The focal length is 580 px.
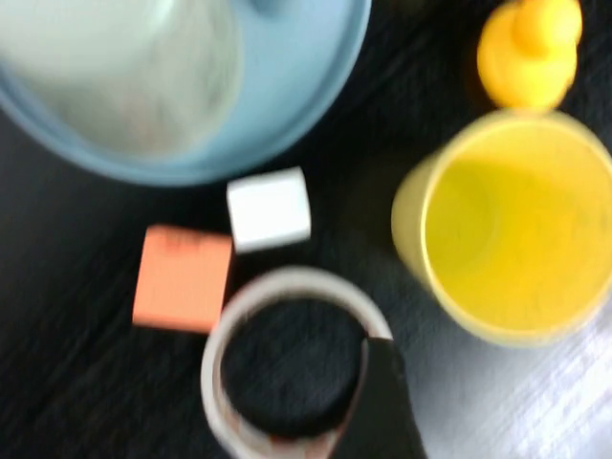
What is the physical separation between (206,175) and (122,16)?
4.49 inches

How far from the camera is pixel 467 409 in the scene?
293 millimetres

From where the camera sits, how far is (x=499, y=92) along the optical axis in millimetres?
286

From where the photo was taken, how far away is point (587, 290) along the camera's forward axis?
222 mm

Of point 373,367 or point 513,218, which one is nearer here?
point 373,367

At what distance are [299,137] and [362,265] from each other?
0.231 feet

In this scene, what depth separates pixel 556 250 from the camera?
0.25 m

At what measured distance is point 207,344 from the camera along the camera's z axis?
10.58 inches

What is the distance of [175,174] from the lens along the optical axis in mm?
274

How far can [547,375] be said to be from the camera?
11.74 inches

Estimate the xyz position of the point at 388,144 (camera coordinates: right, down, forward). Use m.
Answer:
(0.040, -0.045, 0.290)

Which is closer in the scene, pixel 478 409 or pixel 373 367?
pixel 373 367

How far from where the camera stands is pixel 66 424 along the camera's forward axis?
0.28 meters

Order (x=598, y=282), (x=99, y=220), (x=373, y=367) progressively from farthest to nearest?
(x=99, y=220), (x=598, y=282), (x=373, y=367)

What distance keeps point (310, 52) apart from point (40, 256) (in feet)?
0.54

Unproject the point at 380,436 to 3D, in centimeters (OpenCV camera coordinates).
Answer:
(1.0, 2.7, 7.9)

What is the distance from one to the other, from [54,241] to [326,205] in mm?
131

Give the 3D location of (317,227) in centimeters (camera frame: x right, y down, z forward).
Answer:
(0.5, -0.4, 28.4)

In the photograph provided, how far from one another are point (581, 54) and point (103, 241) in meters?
0.26

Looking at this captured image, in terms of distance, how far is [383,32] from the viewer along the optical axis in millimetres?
292

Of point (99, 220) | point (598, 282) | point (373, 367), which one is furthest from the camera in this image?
point (99, 220)

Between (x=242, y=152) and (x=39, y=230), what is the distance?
103 millimetres

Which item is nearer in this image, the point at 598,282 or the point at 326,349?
the point at 598,282
